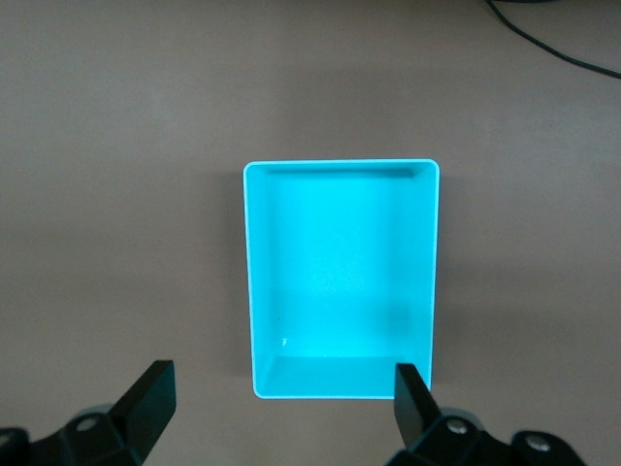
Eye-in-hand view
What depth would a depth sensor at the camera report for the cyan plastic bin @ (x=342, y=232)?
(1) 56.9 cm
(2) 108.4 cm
1
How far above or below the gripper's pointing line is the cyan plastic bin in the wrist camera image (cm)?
up by 1.6 cm
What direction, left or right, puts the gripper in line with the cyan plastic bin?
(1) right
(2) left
1
